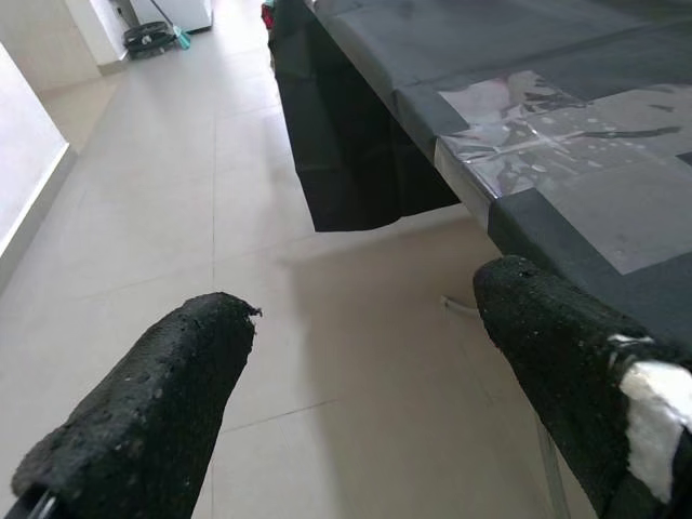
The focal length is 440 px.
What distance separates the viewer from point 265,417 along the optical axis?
90.9 cm

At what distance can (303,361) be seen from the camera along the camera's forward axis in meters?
0.994

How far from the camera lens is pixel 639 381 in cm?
5.7

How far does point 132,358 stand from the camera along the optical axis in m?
0.070

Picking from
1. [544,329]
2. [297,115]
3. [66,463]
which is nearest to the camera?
[66,463]

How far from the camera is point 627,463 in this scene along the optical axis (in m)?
0.060

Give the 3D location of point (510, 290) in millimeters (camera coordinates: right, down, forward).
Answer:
(31, 6, 88)

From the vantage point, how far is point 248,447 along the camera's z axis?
87.2cm

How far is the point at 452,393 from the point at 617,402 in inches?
34.58

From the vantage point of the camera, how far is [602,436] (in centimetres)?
6.4

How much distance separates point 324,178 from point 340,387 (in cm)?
44.1

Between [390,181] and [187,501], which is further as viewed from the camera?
[390,181]

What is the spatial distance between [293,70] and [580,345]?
803 millimetres

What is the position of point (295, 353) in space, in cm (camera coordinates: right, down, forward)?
(-13.3, 21.7, 101.5)

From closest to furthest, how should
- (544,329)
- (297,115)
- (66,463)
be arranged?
(66,463) < (544,329) < (297,115)

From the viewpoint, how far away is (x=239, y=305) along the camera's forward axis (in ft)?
0.323

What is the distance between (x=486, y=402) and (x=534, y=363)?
2.797 ft

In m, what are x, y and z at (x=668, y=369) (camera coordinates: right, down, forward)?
(0.040, 0.014, 0.056)

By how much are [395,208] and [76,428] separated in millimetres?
952

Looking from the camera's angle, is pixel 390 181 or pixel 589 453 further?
pixel 390 181

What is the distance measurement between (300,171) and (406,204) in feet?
0.798

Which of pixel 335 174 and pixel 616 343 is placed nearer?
pixel 616 343

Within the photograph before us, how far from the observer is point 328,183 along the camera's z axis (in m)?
0.932
